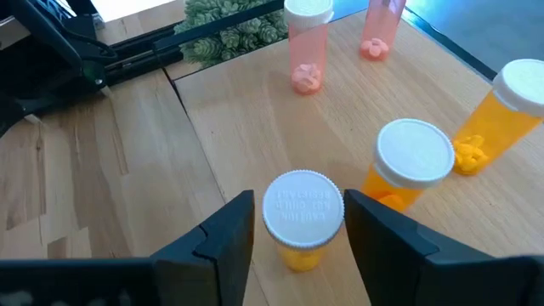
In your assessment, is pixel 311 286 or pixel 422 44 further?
pixel 422 44

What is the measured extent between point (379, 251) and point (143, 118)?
0.39 meters

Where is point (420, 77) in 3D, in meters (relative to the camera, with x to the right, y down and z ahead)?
(0.103, -0.054, 0.197)

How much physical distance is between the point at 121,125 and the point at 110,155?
0.05 metres

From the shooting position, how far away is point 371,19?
191mm

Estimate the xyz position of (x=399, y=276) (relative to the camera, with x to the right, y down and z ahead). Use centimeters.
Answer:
(3.0, 3.0, 6.7)

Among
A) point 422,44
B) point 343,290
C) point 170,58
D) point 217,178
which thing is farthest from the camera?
point 170,58

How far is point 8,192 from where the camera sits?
338 millimetres

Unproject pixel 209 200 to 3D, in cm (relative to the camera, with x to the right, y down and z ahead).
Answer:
(-7.8, 5.4, 31.6)

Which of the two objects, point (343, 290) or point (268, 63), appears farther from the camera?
point (268, 63)

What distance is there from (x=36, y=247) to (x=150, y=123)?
18.9cm

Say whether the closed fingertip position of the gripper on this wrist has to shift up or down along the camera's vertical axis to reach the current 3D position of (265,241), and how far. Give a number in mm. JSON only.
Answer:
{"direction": "down", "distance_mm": 27}

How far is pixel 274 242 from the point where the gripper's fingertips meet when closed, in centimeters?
4.4

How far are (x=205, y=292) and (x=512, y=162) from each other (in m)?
0.18

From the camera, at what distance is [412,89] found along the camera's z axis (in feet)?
0.63

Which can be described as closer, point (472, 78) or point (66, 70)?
point (66, 70)

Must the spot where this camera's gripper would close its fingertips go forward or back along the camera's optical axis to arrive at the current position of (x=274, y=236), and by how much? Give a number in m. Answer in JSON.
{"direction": "back", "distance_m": 0.025}

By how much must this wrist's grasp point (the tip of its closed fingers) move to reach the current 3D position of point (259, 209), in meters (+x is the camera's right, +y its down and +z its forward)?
(-0.020, 0.013, 0.043)

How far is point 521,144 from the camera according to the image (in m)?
0.16

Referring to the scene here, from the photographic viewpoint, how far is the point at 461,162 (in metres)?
0.15

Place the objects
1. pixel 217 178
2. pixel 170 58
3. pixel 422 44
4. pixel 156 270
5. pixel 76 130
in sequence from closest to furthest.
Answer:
pixel 156 270 < pixel 217 178 < pixel 422 44 < pixel 76 130 < pixel 170 58

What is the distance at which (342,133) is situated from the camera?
0.575 ft

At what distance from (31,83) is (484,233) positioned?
9.40 inches

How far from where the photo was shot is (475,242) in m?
0.14

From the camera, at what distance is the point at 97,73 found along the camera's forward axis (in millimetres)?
404

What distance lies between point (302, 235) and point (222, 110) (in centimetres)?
13.0

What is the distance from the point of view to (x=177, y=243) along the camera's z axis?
6.5 cm
